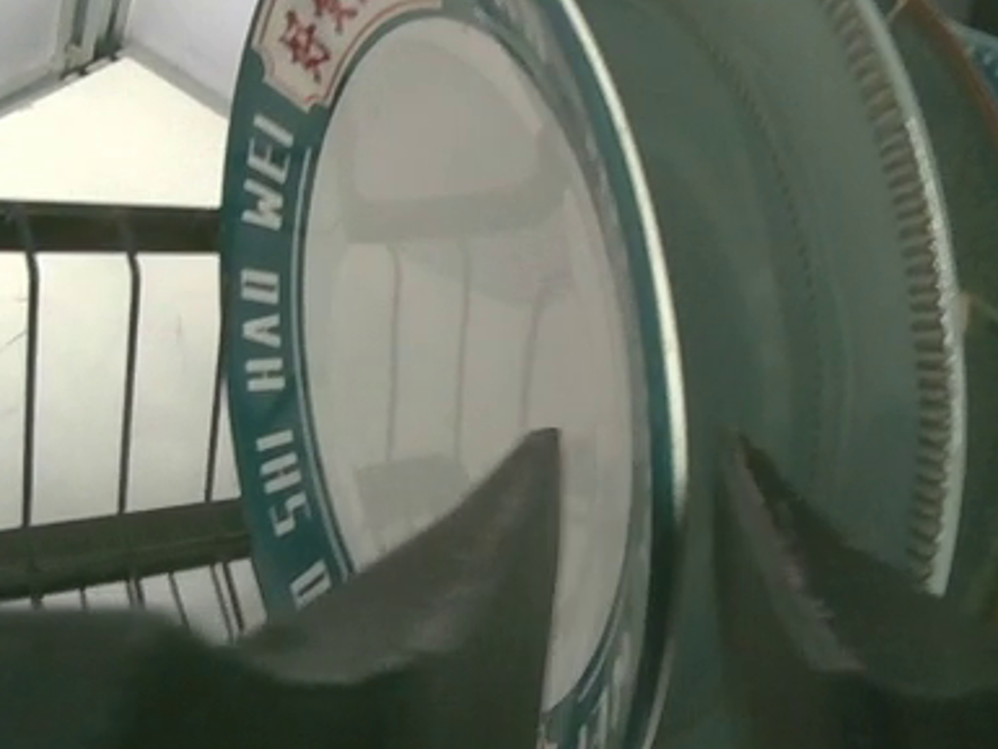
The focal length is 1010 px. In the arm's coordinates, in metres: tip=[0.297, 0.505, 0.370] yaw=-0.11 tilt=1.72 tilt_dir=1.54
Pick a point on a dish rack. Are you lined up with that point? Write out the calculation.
Dish rack: pixel (172, 555)
Spot straight below the gripper: (628, 455)
Error right in the image ≈ -0.072 m
Error up in the image ≈ 0.166 m (measured in the arm's xy plane; from this camera angle, the point appears below the landing spot)
Image right, in the arm's axes = (cos(yaw), sin(yaw)) = (cos(-0.11), sin(-0.11)) = (0.994, -0.110)
Image up, in the arm's axes = (-sin(yaw), cos(yaw)) = (0.110, 0.994)
Move = error right * image right + error up * image up = -0.072 * (0.994, -0.110) + 0.166 * (0.110, 0.994) = (-0.053, 0.173) m
New position = tip + move = (0.297, 0.505) + (-0.053, 0.173) = (0.244, 0.678) m
Distance to move = sqrt((-0.053)^2 + 0.173^2) = 0.181 m
Lined up (within 0.02 m)? 0.181 >= 0.02, so no
